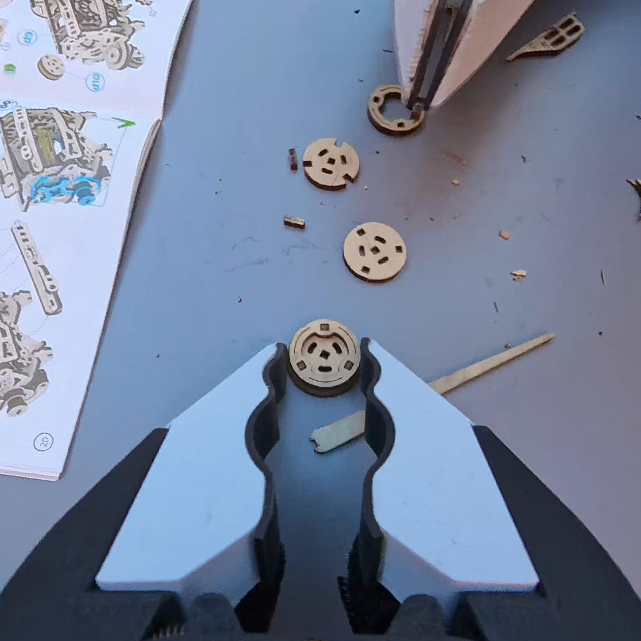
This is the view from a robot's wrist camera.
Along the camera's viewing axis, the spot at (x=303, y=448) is 14 centimeters out.
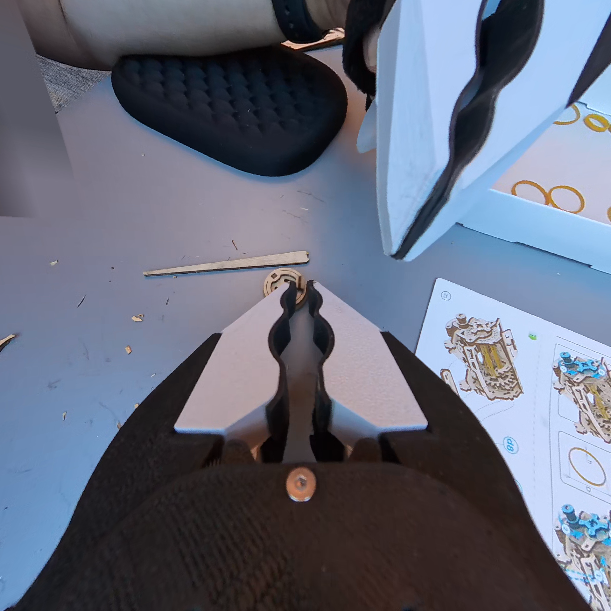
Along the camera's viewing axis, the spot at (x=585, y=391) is 15 centimeters out.
